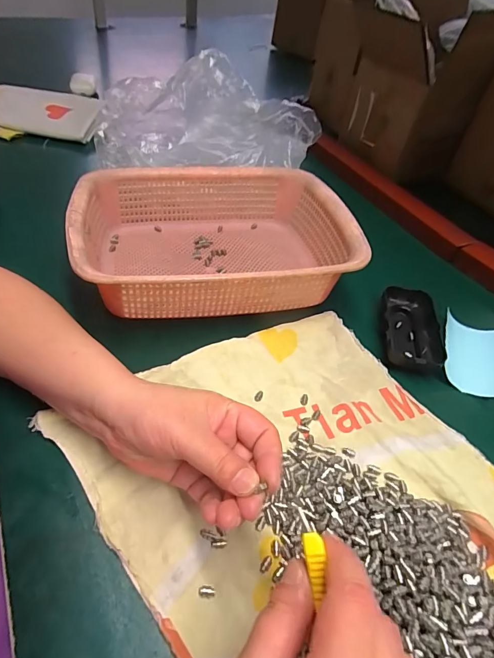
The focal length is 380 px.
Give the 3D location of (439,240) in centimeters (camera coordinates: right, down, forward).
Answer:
(25.5, -11.7, 55.0)

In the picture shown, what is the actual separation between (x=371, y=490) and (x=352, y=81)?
0.73m

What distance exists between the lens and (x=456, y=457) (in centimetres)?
33.6

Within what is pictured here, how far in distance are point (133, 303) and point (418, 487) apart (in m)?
0.29

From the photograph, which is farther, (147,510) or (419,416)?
(419,416)

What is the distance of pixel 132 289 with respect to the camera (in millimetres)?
339

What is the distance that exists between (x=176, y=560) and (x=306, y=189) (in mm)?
426

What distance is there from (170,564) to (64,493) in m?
0.09

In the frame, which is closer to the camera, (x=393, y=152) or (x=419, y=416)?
(x=419, y=416)

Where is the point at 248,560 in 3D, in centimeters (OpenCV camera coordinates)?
(0.0, 15.7, 25.0)

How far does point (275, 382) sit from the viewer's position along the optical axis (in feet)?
1.18

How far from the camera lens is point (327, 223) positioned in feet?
1.51

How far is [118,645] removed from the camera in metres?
0.21

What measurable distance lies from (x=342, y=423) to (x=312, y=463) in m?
0.05

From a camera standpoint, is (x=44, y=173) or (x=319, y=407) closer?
(x=319, y=407)

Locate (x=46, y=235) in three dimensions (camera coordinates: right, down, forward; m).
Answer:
(-0.462, -0.214, 0.842)

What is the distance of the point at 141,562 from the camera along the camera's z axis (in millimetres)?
240

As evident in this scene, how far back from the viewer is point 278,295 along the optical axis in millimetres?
385

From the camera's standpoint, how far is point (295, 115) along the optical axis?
0.56 meters

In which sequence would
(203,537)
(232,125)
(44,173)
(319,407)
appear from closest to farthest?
(203,537) < (319,407) < (232,125) < (44,173)

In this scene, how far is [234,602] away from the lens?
0.23 meters

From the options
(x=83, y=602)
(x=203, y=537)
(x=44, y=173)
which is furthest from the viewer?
(x=44, y=173)

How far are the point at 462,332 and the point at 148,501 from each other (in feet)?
1.22
